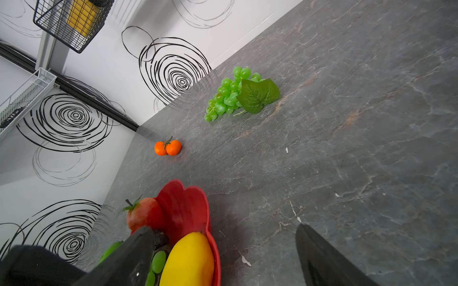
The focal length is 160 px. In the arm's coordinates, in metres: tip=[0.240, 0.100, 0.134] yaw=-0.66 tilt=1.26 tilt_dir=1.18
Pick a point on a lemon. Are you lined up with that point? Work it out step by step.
Lemon: pixel (188, 259)
Spot straight below the gripper: (297, 255)
Offset right in the picture: about -0.113 m
Offset up in the picture: about 0.000 m
Picture right, in the arm's axes = (cos(yaw), sin(yaw)) = (cos(-0.66), sin(-0.66)) = (0.790, -0.613)
Picture up, in the arm's axes = (-sin(yaw), cos(yaw)) = (0.613, 0.790)
Move = offset right * picture right + offset up * picture up = -0.113 * (0.790, -0.613) + 0.000 * (0.613, 0.790) = (-0.089, 0.069) m
New position = tip + move = (0.240, 0.100) + (-0.089, 0.069) = (0.151, 0.169) m
Distance to move = sqrt((-0.089)^2 + 0.069^2) = 0.113 m
Lined up (within 0.02 m)? 0.113 >= 0.02, so no
